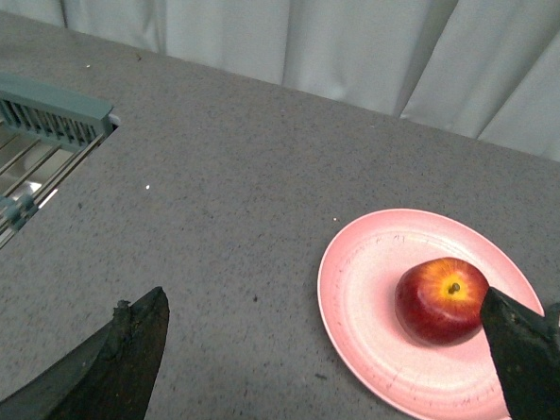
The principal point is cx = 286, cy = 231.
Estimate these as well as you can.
<question>what's the x/y/z offset of the apple from the fingertips in centimetres? camera axes: x right, y down, z forward</question>
<answer>(11.8, 3.4, 21.3)</answer>
